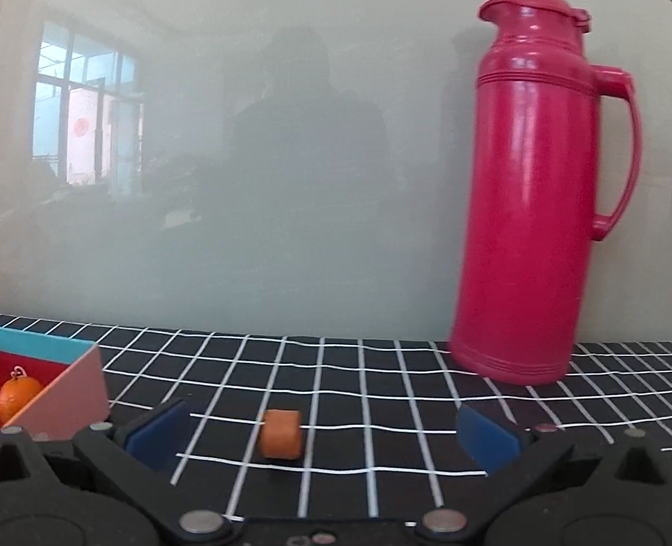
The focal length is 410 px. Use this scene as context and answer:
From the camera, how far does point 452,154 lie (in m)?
0.426

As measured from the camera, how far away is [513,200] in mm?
337

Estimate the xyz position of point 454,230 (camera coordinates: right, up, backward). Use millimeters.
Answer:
(131, 48, -444)

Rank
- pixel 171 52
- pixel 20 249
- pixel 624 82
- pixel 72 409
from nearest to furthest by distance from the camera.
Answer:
pixel 72 409
pixel 624 82
pixel 171 52
pixel 20 249

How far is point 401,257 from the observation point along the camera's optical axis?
450 mm

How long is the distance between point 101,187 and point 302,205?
0.247 m

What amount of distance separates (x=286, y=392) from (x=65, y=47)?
1.662 feet

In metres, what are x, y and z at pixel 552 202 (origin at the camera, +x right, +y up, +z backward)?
(0.189, 0.064, -0.323)

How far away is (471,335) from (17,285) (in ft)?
1.926

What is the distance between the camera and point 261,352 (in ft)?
1.283

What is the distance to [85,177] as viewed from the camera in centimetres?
42.9

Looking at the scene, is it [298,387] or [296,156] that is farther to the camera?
[296,156]

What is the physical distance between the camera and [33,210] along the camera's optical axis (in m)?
0.435

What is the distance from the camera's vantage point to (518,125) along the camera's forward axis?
12.65 inches

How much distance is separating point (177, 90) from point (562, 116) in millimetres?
395

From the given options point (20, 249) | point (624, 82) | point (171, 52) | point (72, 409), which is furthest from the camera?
point (20, 249)

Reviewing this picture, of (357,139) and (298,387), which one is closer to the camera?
(298,387)

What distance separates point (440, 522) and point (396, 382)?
302 mm

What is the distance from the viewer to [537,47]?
0.984ft

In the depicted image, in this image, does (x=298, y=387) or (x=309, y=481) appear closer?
(x=309, y=481)

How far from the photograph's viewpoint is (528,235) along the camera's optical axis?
335 mm

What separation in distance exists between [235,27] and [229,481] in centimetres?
44.1

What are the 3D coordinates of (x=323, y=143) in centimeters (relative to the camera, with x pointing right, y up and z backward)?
(-1.3, 13.8, -42.5)
